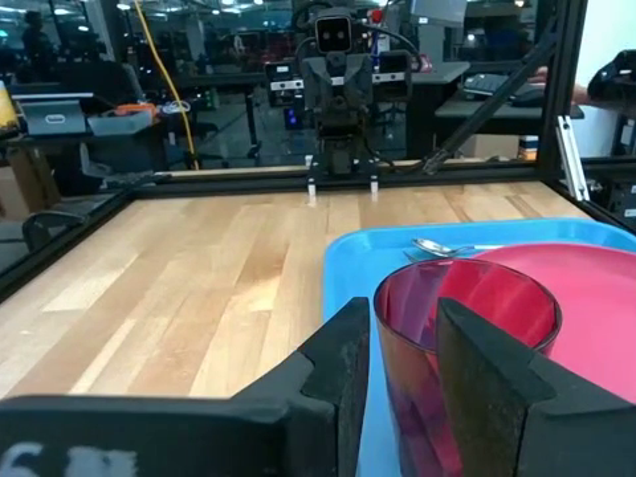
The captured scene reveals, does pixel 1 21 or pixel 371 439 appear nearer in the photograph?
pixel 371 439

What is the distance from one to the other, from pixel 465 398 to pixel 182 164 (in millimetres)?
2899

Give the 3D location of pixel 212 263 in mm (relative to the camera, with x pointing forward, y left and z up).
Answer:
(539, 127, -30)

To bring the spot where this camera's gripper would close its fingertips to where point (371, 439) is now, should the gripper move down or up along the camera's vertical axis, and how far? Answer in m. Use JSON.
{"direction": "down", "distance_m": 0.109}

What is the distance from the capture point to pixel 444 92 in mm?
1168

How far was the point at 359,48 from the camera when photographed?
0.565 metres

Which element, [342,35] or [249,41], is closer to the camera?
[342,35]

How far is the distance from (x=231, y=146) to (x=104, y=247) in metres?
3.176

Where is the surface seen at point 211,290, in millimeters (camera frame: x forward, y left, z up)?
(476, 114, -57)

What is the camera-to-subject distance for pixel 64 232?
2.064ft

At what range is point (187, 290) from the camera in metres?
0.480

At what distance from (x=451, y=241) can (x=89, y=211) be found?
53.9 centimetres

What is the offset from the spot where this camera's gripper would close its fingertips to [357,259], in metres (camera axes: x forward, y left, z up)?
(0.400, -0.026, -0.004)

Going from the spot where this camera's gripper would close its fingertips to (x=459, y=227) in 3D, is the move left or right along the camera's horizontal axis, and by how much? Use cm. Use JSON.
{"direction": "right", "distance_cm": 15.6}

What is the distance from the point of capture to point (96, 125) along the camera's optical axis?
2.126 m

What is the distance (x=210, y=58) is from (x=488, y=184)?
3417 millimetres

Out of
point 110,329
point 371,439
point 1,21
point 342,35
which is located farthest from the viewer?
point 1,21

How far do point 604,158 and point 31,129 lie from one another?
238.0 centimetres

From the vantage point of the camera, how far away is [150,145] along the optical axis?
2551mm

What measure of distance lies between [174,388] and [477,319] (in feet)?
1.006

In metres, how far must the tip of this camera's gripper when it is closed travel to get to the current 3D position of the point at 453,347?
0.025

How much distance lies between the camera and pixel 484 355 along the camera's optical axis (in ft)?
0.227

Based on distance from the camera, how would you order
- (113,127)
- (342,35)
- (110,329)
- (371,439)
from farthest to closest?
(113,127), (342,35), (110,329), (371,439)

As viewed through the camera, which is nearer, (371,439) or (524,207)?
(371,439)

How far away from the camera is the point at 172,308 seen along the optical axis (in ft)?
1.476

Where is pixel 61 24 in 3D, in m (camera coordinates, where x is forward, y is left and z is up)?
(3.446, 1.928, 1.620)

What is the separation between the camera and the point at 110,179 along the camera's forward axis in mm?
3215
